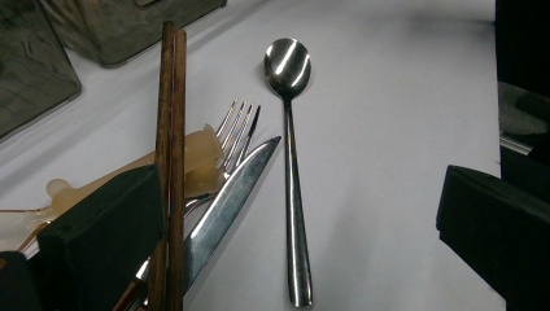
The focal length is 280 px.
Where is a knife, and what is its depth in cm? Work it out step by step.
Location: (227, 200)
Edges: (213, 202), (236, 216)
Size in pixels = √((236 − 213)² + (216 − 202)²) = 27 px
Real size ≈ 1.4 cm
Depth = focal length × real size / size in pixels = 280 × 1.4 / 27 = 14.5 cm
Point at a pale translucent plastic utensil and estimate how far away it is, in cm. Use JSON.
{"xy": [195, 156], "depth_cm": 14.3}
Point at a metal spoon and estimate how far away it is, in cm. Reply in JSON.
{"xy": [289, 161], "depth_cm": 16.6}
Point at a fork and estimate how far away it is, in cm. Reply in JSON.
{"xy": [240, 127], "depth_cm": 18.1}
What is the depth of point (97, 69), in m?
0.20
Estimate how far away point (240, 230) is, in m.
0.14
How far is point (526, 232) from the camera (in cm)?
6.0
